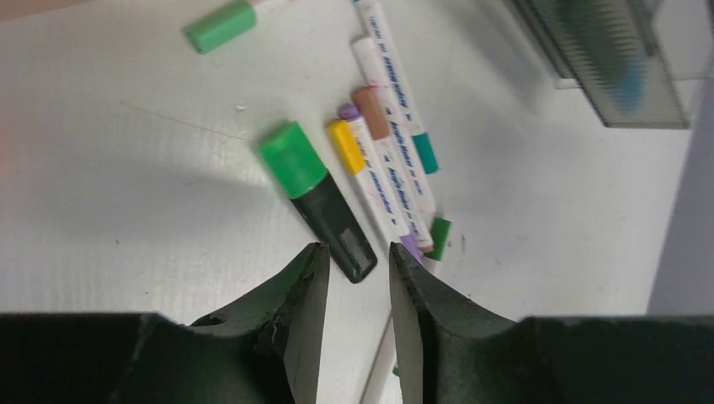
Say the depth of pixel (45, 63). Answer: around 138 millimeters
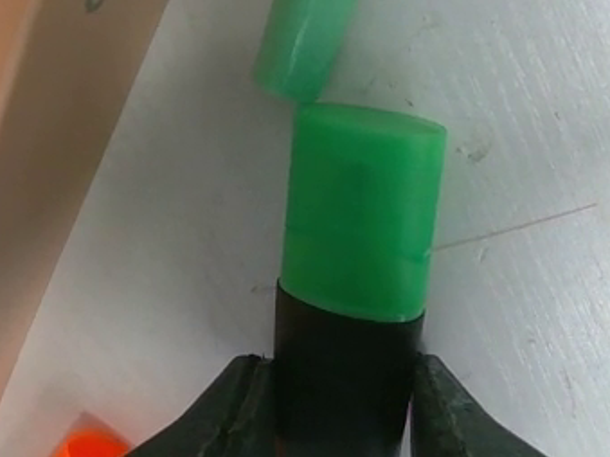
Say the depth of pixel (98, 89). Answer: around 132 millimeters
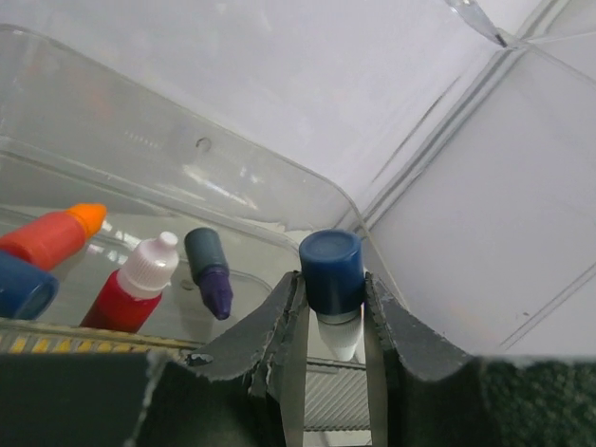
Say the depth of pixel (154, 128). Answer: around 284 millimeters
